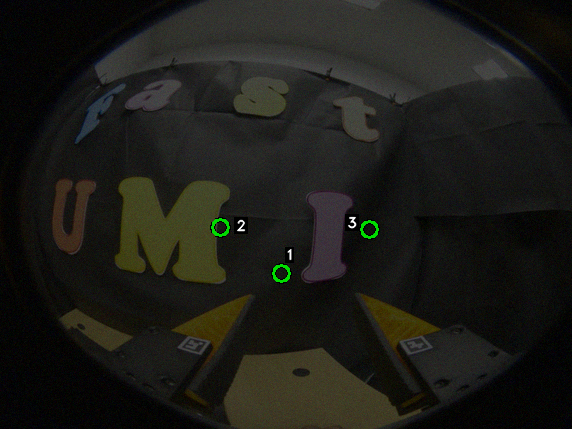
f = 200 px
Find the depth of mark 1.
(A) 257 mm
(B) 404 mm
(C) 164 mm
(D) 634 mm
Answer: D
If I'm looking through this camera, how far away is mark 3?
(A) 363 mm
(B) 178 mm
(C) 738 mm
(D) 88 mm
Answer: C
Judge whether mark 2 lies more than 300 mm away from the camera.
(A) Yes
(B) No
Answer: A
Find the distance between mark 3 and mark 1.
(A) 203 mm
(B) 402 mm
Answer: B
